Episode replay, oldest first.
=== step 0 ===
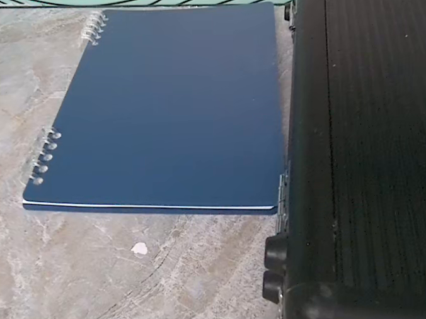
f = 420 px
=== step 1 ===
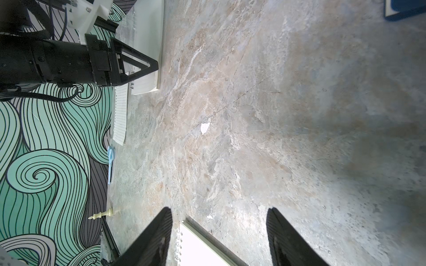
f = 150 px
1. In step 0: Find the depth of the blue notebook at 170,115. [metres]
0.30 m
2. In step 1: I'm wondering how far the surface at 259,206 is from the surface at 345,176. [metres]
0.08 m
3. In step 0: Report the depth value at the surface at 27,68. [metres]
0.35 m
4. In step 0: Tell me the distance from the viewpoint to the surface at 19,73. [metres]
0.34 m
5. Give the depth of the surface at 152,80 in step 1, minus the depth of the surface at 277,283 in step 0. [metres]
0.16 m
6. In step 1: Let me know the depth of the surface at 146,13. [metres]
0.38 m
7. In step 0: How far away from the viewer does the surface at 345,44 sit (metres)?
0.23 m
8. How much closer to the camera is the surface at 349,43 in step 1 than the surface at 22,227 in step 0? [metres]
0.12 m
